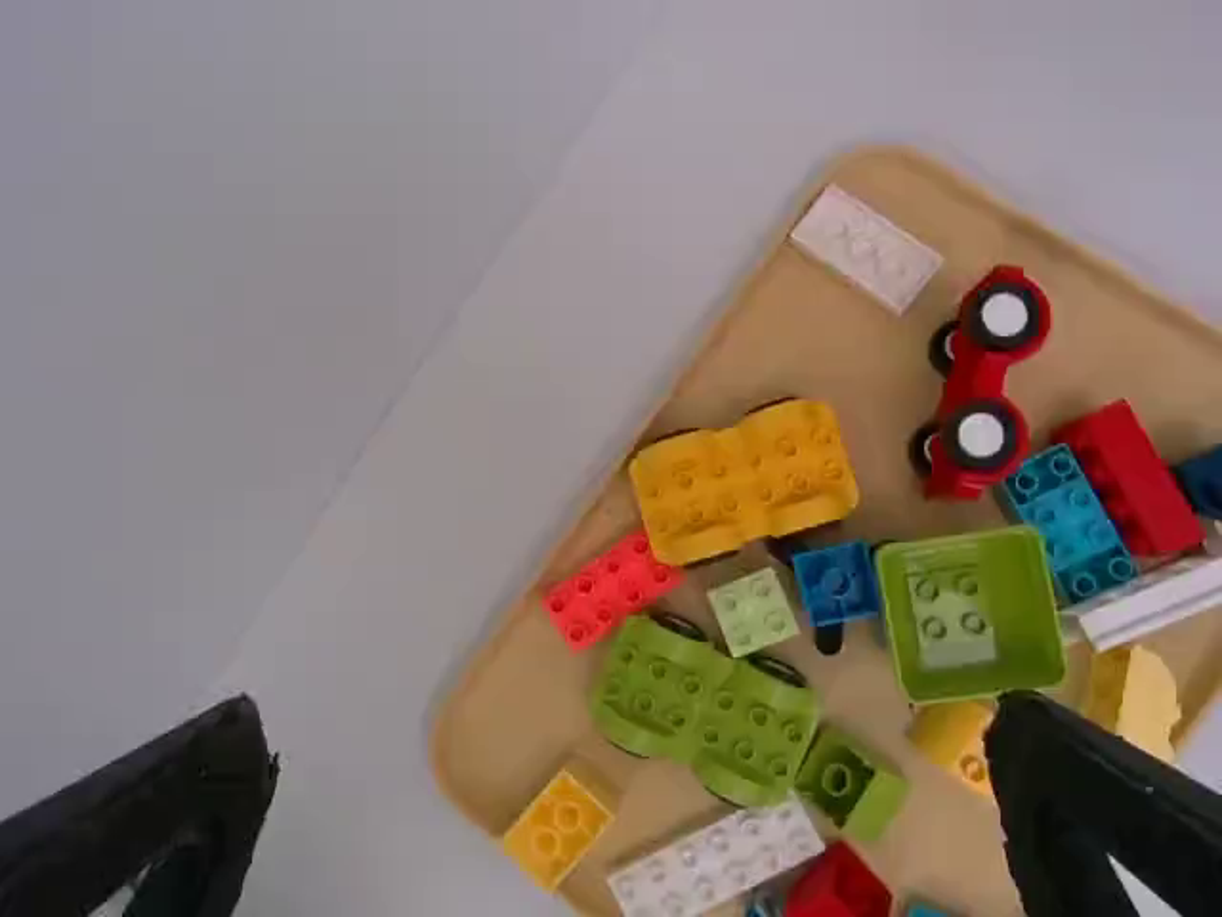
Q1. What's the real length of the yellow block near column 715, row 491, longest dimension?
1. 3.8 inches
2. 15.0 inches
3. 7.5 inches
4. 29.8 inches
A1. 1. 3.8 inches

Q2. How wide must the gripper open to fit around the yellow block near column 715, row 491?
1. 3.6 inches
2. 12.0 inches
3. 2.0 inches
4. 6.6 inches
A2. 3. 2.0 inches

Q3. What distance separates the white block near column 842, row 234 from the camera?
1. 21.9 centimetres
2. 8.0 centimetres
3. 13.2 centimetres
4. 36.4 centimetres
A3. 4. 36.4 centimetres

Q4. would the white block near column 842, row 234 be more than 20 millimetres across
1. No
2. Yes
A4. 2. Yes

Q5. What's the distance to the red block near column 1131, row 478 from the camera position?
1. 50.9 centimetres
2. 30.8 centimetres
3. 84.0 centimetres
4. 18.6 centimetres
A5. 2. 30.8 centimetres

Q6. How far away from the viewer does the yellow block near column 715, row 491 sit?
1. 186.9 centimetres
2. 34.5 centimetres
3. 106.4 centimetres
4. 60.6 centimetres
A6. 2. 34.5 centimetres

